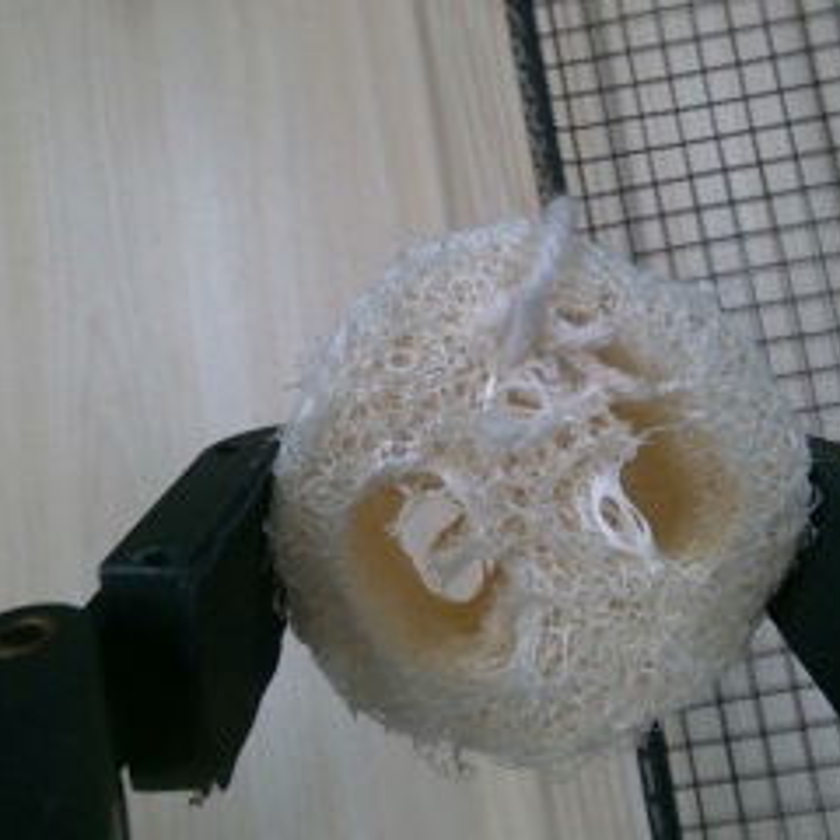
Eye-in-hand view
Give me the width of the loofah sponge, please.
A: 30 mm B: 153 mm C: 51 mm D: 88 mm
C
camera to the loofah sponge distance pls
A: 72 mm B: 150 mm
A
